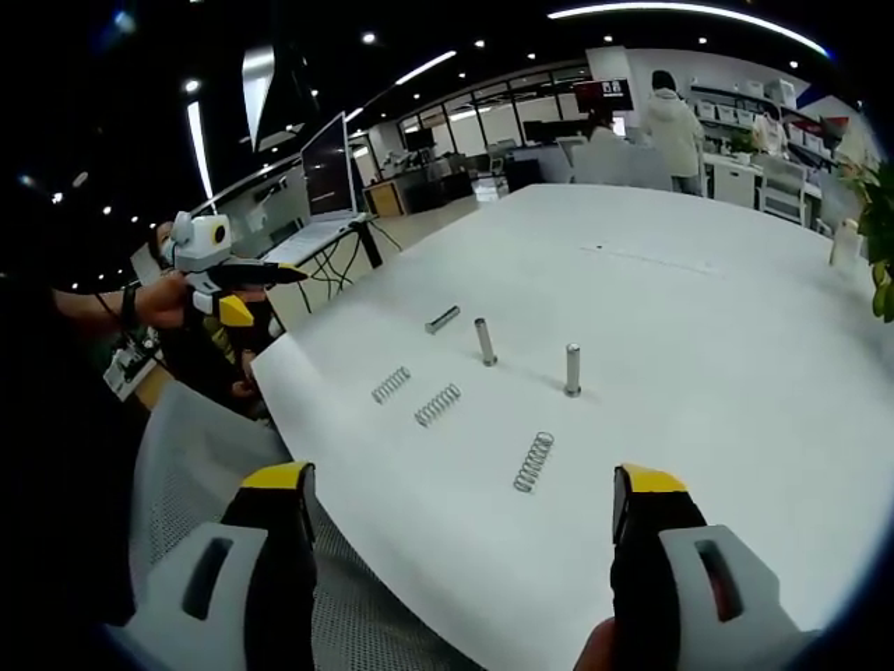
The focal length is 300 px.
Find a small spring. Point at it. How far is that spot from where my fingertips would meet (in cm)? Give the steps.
Where the fingertips would meet: pixel (467, 476), depth ~ 12.5 cm
Small spring: pixel (396, 380), depth ~ 36.0 cm
Forward = object depth - fingertip depth = 36.0 - 12.5 = 23.5 cm
Right of the fingertips ~ -8.2 cm
Down from the fingertips ~ -1.3 cm
Straight-line distance = sqrt(forward**2 + right**2 + down**2) = sqrt(23.5**2 + (-8.2)**2 + (-1.3)**2) = 24.9 cm
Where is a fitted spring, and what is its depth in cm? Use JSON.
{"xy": [538, 450], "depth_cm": 23.7}
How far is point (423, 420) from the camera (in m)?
0.297
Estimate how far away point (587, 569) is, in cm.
14.6
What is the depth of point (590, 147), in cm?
100.6
